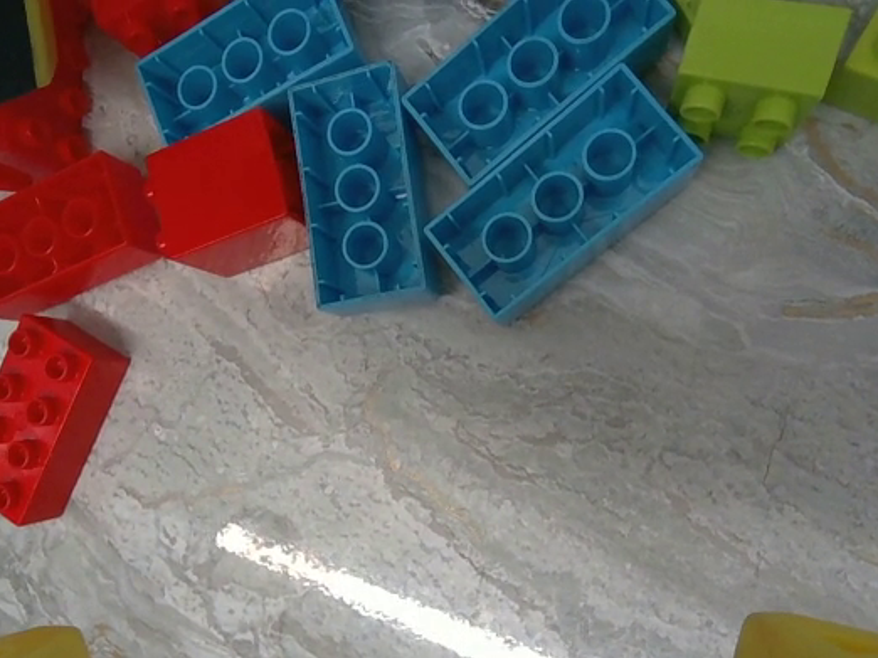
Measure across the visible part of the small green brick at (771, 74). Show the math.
Actual size ≈ 3.1 cm
Edges: (684, 50), (825, 90)
Size in pixels = √((825 - 684)² + (90 - 50)²) = 147 px
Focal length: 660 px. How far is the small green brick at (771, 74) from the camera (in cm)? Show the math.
Distance from the camera = focal length × actual size / size in pixels = 660 × 3.1 / 147 = 13.9 cm
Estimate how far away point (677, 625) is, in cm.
18.1
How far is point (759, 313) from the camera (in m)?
0.174
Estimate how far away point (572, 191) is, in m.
0.168
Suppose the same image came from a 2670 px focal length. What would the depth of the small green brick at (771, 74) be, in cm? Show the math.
Distance from the camera = focal length × actual size / size in pixels = 2670 × 3.1 / 147 = 56.3 cm
